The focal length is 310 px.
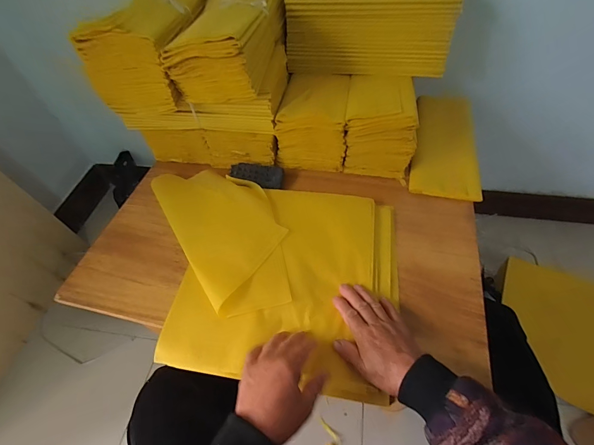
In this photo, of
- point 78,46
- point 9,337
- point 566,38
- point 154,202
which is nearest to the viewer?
point 78,46

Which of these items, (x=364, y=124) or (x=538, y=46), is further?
(x=538, y=46)

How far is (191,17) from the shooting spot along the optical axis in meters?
0.540

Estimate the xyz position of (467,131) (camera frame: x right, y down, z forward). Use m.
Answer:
(0.362, -0.193, 0.652)

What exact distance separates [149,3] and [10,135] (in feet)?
2.570

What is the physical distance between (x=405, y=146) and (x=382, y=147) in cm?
4.2

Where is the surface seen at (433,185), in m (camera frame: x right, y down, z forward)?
(0.257, -0.070, 0.579)

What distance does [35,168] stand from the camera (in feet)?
3.394

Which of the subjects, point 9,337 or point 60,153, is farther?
point 60,153

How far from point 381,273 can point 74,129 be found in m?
1.224

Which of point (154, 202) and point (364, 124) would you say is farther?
point (154, 202)

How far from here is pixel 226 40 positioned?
446mm

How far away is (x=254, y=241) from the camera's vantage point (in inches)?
20.32

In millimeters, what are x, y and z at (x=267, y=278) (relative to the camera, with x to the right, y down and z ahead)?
(-45, 87, 478)

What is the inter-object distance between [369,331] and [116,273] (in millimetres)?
429

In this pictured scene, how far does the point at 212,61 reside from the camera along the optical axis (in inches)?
18.60

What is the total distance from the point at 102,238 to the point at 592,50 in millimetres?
1486

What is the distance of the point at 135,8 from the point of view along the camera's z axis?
1.722ft

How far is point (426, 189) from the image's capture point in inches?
22.81

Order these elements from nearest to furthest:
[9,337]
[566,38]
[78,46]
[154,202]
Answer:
[78,46], [154,202], [9,337], [566,38]

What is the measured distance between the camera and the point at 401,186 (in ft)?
1.970

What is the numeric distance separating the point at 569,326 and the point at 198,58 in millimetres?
1065

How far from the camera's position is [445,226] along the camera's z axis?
53.2cm
